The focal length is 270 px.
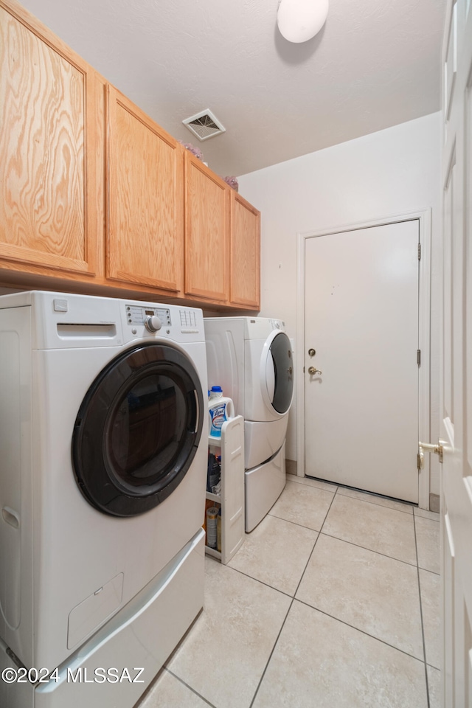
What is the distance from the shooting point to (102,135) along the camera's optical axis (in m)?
1.13

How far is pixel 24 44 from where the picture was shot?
889 millimetres

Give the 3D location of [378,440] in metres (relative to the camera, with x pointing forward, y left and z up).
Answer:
(2.01, -1.05, -0.64)

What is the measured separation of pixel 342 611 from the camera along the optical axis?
1.19 m

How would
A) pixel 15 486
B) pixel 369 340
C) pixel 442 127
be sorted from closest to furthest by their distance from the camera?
1. pixel 15 486
2. pixel 442 127
3. pixel 369 340

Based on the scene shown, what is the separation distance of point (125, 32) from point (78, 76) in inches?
19.1

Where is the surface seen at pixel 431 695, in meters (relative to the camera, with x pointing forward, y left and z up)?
(0.91, -0.66, -1.14)

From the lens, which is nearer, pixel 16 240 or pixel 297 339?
pixel 16 240

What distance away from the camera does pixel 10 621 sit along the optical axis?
27.4 inches

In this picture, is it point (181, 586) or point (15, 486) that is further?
point (181, 586)

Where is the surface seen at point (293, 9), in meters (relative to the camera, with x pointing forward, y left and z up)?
(1.14, -0.24, 1.44)

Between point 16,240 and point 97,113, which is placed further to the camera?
point 97,113

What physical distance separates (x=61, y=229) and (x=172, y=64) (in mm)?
1168

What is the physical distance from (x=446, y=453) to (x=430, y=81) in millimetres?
2068

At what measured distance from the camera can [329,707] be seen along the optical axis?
34.8 inches

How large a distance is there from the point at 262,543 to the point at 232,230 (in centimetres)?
205

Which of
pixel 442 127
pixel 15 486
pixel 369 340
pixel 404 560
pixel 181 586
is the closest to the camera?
pixel 15 486

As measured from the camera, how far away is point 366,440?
2047mm

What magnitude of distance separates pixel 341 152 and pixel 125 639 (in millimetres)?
2898

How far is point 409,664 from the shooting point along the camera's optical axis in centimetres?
99

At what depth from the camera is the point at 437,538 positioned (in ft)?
5.37

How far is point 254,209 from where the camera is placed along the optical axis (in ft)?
7.56

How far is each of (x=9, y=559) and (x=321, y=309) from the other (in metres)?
2.13
